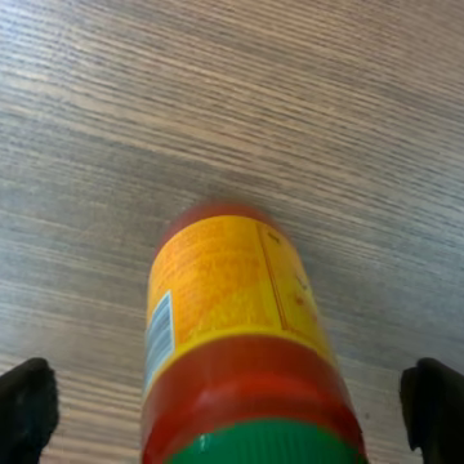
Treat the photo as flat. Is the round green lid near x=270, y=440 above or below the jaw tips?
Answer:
below
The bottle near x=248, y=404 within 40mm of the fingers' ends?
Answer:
yes
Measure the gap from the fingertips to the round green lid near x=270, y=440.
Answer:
0.029m
